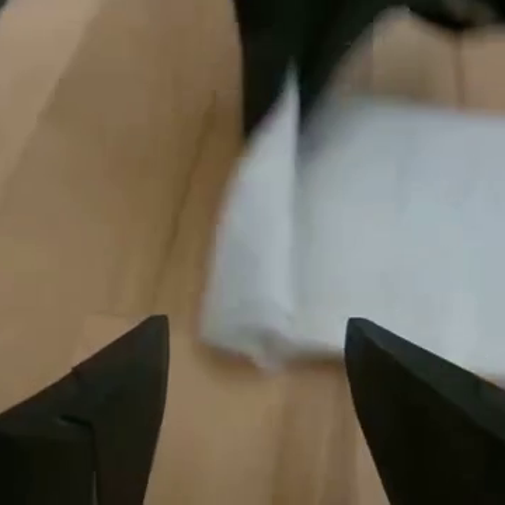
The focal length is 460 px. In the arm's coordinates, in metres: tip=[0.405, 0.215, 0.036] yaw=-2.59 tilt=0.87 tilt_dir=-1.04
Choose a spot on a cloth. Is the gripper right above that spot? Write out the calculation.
Cloth: at (441, 223)
Where the gripper would land: (247, 376)
Offset right in the image ≈ 0.078 m
Offset up in the image ≈ 0.060 m
Image right, in the arm's axes = (cos(yaw), sin(yaw)) = (cos(-2.59), sin(-2.59)) = (-0.852, -0.524)
Image up, in the arm's axes = (-sin(yaw), cos(yaw)) = (0.524, -0.852)
Move = offset right × image right + offset up × image up = 0.078 × (-0.852, -0.524) + 0.060 × (0.524, -0.852) = (-0.035, -0.092) m
New position = tip + move = (0.405, 0.215) + (-0.035, -0.092) = (0.370, 0.123) m
Length of the move = √((-0.035)² + (-0.092)²) = 0.098 m
Lined up (within 0.02 m)? 0.098 ≥ 0.02, so no
